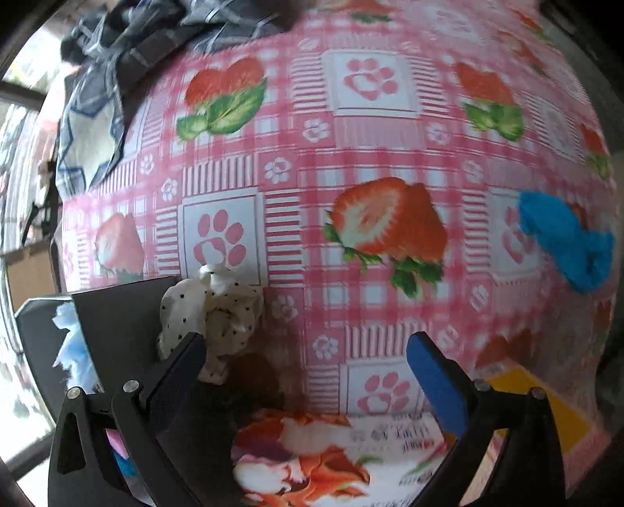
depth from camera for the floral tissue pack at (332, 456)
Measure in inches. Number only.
4.7
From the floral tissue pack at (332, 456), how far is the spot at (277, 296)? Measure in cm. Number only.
11.8
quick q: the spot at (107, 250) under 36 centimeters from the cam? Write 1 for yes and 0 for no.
1
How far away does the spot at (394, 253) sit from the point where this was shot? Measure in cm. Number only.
15.3
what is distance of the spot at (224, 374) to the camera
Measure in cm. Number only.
15.3
